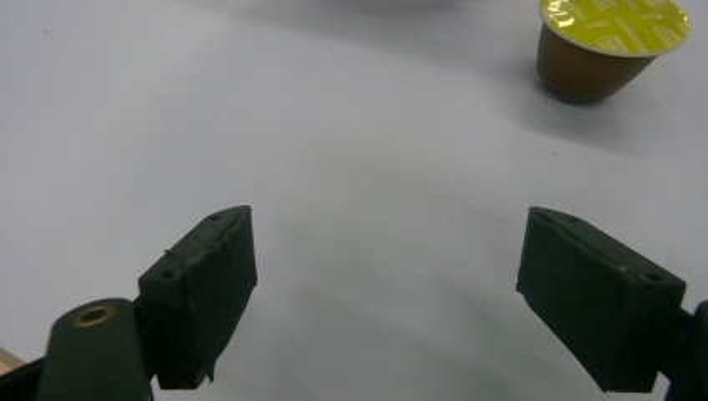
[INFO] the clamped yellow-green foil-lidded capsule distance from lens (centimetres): No clamped yellow-green foil-lidded capsule visible
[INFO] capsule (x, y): (610, 45)
